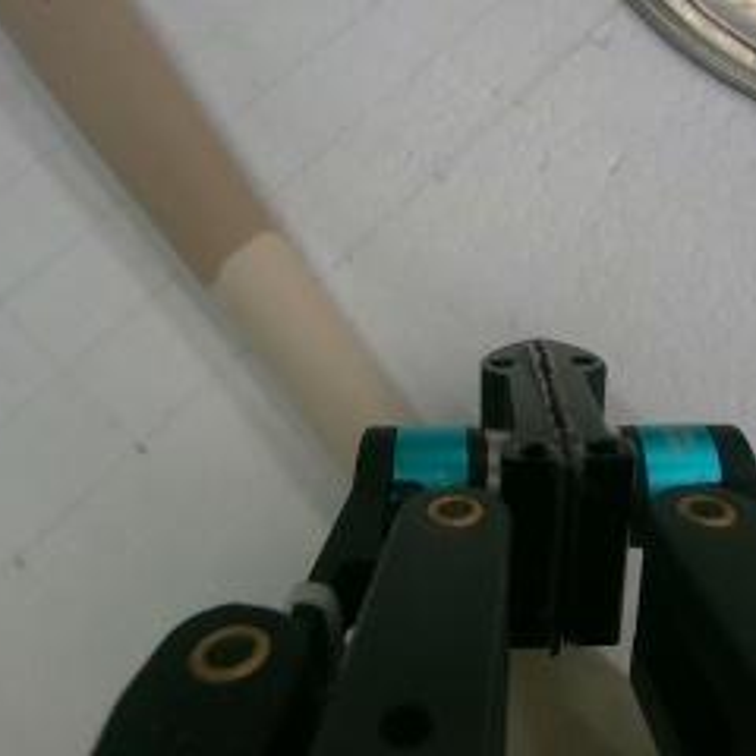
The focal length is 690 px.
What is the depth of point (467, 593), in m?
0.055
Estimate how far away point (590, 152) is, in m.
0.133
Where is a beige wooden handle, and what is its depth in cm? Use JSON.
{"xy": [83, 39], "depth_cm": 13.8}
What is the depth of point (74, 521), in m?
0.108
